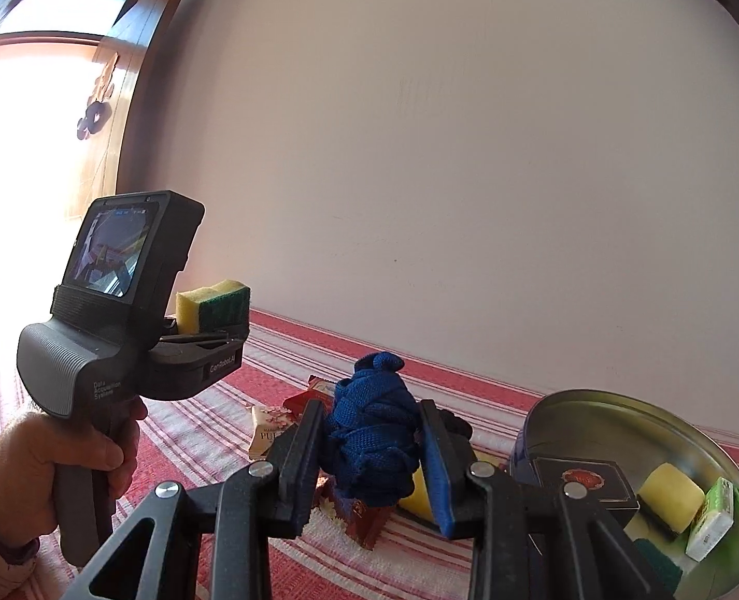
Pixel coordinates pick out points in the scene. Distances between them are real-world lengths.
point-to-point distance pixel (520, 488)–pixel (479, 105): 47.0 centimeters
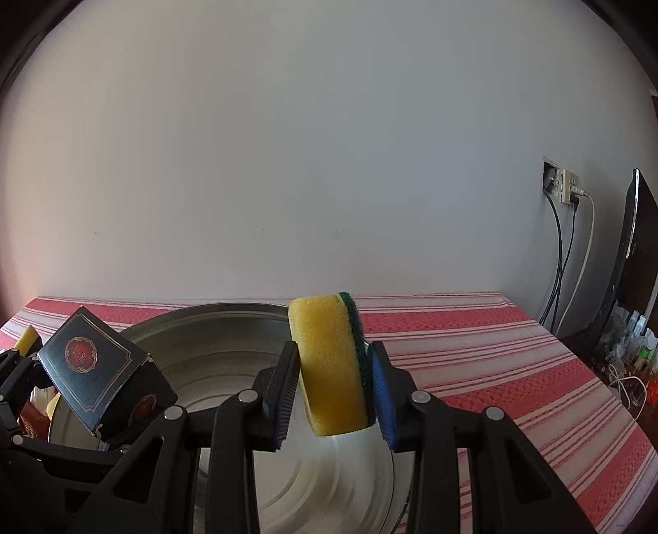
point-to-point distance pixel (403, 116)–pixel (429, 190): 12.7 centimeters
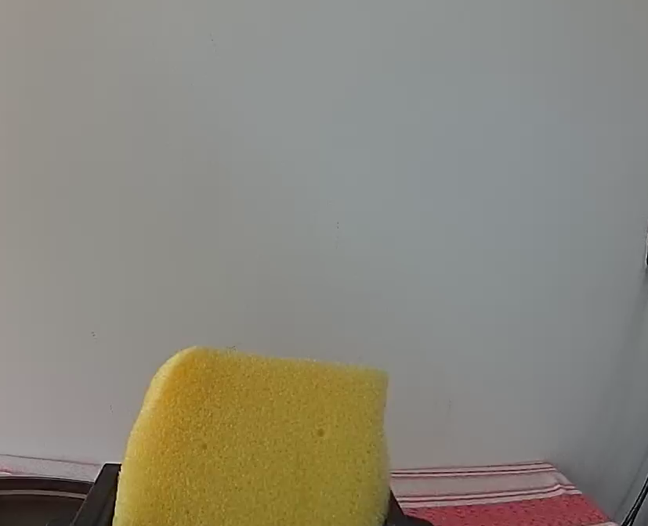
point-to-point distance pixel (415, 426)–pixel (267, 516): 36.9 centimeters
